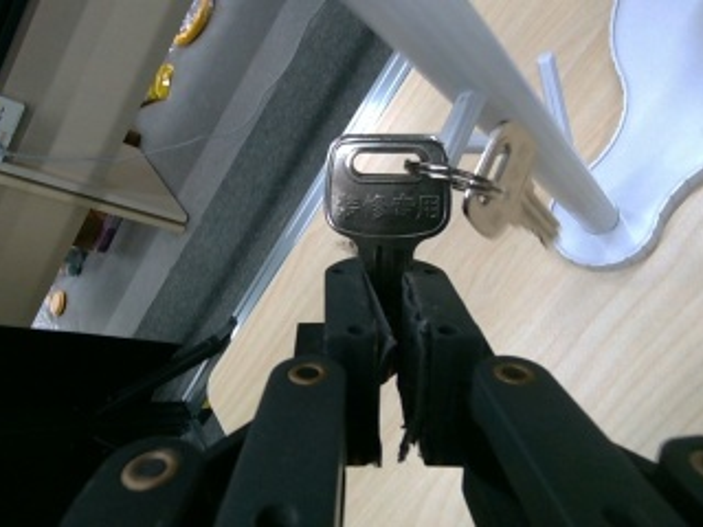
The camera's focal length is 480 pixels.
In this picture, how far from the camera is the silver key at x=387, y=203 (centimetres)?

About 10.4 cm from the camera.

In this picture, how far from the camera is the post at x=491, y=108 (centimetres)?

About 13.7 cm from the camera.

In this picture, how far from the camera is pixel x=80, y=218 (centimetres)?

About 138.5 cm from the camera.

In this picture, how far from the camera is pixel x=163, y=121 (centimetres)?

About 177.7 cm from the camera.

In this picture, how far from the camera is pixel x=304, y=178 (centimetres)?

About 127.9 cm from the camera.

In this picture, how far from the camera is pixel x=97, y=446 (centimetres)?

About 112.7 cm from the camera.

